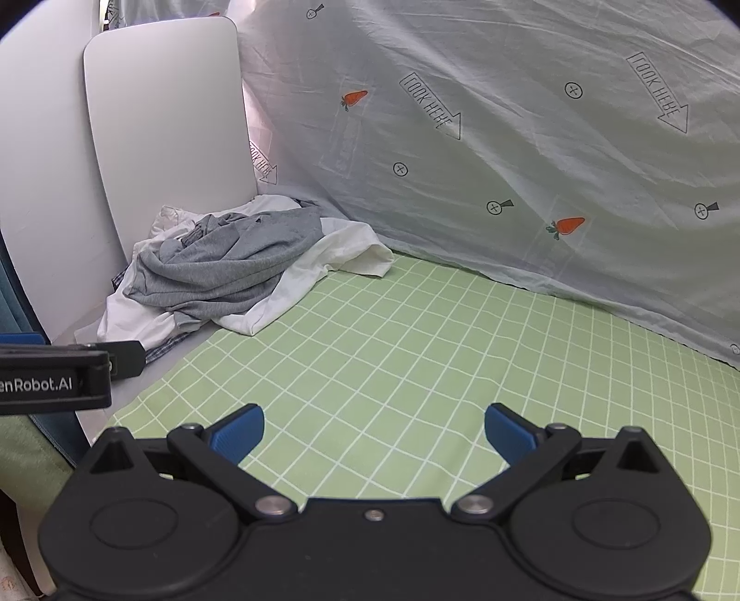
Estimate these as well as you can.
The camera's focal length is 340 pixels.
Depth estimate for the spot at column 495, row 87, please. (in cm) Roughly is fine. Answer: about 46 cm
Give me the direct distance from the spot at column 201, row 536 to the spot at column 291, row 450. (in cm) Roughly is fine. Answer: about 33 cm
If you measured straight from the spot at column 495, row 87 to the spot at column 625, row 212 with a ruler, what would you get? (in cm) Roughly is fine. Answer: about 31 cm
